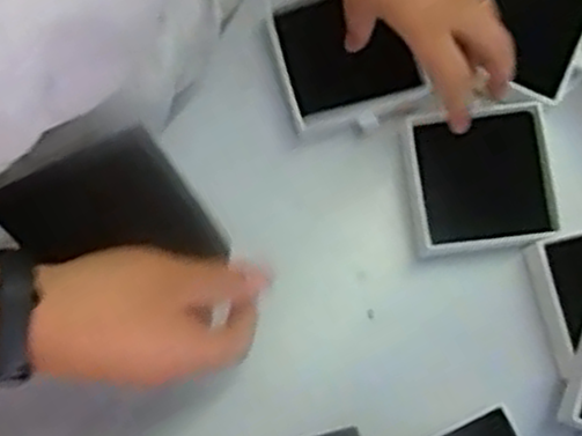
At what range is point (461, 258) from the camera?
0.58m

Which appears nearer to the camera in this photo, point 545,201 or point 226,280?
point 226,280

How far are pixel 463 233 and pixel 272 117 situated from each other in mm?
152

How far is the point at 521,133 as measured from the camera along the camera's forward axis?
57.9 centimetres

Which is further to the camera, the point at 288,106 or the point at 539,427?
the point at 288,106

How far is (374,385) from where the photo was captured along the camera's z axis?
0.55 m

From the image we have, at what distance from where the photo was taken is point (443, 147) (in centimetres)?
55.5

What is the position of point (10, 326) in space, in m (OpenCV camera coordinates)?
(-0.118, 0.046, 0.368)

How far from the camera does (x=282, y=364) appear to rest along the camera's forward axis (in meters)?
0.55

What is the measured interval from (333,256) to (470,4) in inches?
7.16

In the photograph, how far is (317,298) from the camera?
57.2cm

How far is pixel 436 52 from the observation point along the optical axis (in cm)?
50.5

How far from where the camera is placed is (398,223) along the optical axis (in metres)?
0.59

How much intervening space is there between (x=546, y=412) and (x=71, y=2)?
408mm

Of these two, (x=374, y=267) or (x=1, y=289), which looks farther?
(x=374, y=267)

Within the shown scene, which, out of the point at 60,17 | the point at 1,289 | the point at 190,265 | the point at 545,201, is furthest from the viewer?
the point at 545,201

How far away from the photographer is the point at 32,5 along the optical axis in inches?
10.27

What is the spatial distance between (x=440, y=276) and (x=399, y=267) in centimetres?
2.7

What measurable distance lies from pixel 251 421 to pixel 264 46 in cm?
25.0

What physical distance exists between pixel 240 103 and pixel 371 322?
17.1 cm

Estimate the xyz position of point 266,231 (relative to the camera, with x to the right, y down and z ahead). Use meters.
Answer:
(-0.016, 0.009, 0.581)

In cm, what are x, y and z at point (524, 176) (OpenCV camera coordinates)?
(15.2, -2.7, 57.5)

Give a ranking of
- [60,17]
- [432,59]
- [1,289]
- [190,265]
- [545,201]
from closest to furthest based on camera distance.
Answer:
[60,17], [1,289], [190,265], [432,59], [545,201]
